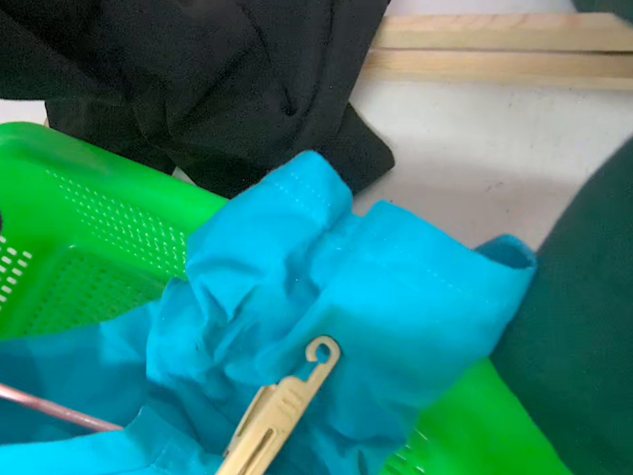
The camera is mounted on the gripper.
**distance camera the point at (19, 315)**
30.5 cm.

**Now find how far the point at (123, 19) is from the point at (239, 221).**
12.7 cm.

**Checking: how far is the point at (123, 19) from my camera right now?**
22.7 cm.

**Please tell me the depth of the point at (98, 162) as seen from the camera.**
23.7 cm.

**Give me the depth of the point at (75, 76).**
21.0 cm.

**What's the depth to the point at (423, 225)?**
16.0 cm.

